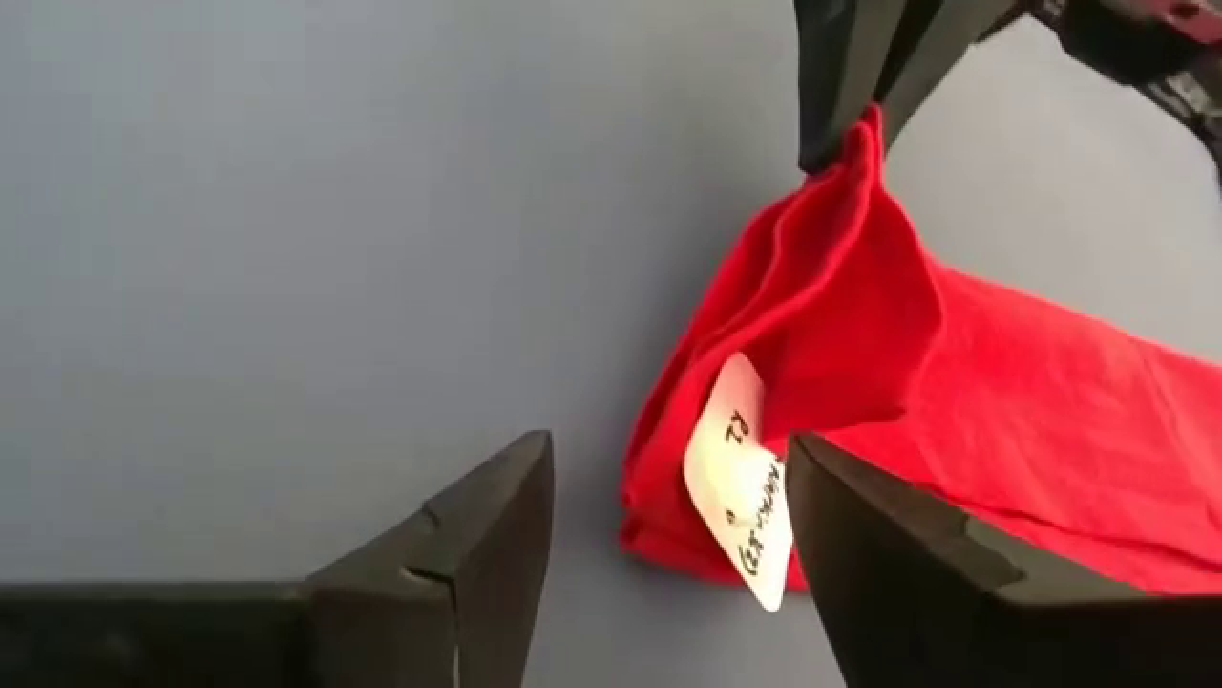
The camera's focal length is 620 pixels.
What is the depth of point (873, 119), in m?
0.125
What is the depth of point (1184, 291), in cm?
35.0
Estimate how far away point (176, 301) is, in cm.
9.3
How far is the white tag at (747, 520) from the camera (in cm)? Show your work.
Actual span: about 4.2 cm
Opposite edges: (711, 393), (773, 610)
Span in the image = sqrt((773 - 711)^2 + (610 - 393)^2) = 226 px
Distance from the camera = focal length * actual span / span in the image = 620 * 4.2 / 226 = 11.5 cm
